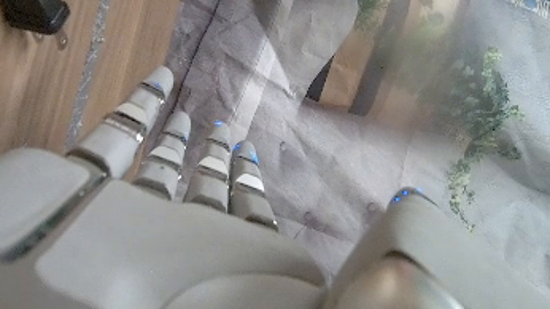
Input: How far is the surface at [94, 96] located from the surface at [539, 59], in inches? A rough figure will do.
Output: Estimated: 25 inches.
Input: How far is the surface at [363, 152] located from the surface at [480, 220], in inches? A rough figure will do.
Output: Estimated: 8 inches.
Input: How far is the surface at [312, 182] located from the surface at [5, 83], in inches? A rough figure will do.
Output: Estimated: 17 inches.
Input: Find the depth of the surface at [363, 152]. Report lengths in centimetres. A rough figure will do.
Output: 58 centimetres from the camera.
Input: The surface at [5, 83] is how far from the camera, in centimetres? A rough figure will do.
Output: About 16 centimetres from the camera.
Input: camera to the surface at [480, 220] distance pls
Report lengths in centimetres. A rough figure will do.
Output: 60 centimetres from the camera.
